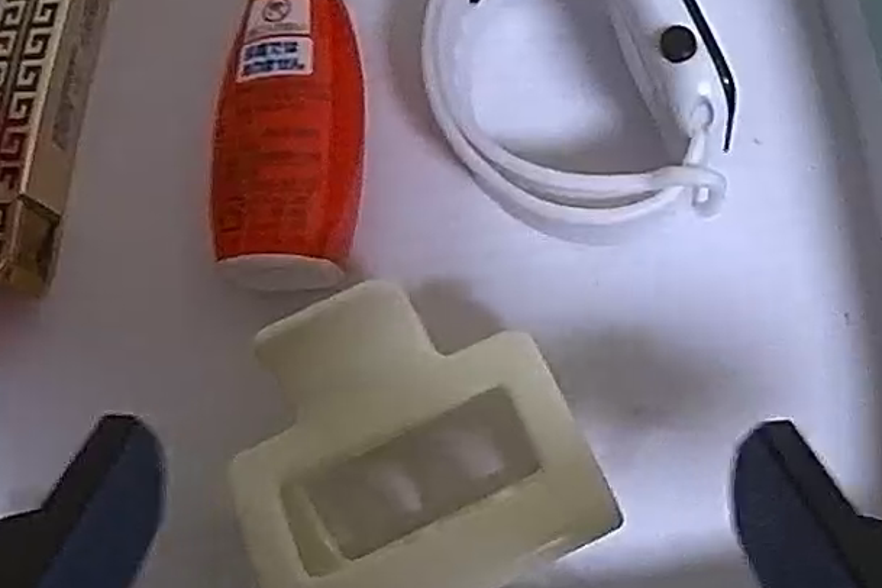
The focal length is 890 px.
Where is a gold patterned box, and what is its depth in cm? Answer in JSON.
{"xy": [41, 107], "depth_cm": 16.2}
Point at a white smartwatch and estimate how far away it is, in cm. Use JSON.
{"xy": [584, 78], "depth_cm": 16.7}
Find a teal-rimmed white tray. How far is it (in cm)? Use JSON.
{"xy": [810, 178], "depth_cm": 15.5}
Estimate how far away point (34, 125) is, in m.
0.160
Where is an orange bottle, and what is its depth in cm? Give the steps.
Location: (287, 136)
Edges: (217, 90), (366, 100)
Span in pixels = √((366 − 217)² + (100 − 90)²) = 149 px
True span ≈ 2.7 cm
Depth = focal length × true span / span in pixels = 890 × 2.7 / 149 = 16.1 cm
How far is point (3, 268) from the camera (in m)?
0.152
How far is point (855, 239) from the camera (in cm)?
15.0
